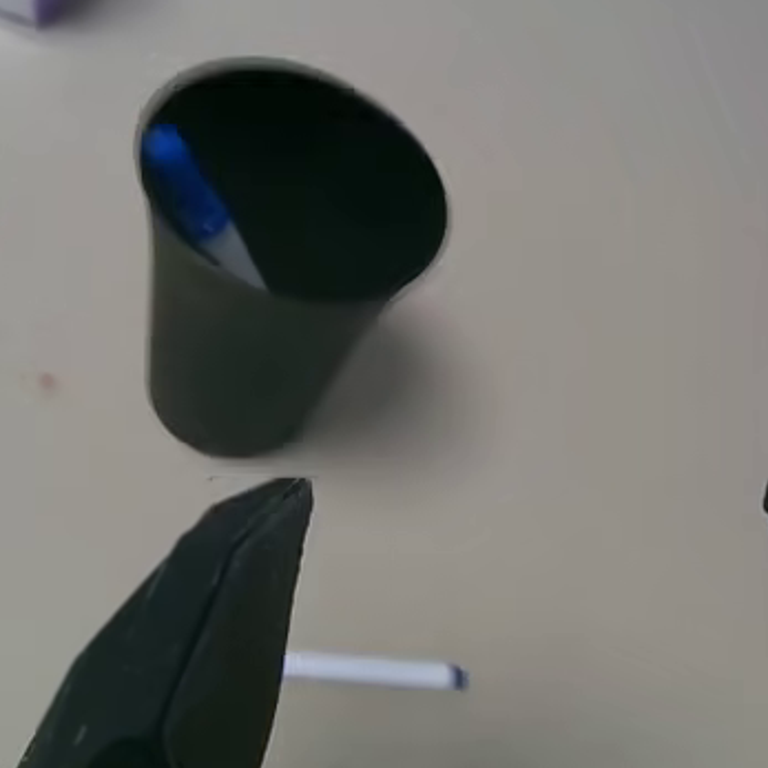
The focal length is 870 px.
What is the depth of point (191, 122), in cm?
23.9
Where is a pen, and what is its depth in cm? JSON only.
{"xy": [191, 204], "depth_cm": 23.3}
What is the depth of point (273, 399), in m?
0.267
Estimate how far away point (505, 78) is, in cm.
46.0
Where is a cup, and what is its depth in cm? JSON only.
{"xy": [335, 193], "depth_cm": 26.3}
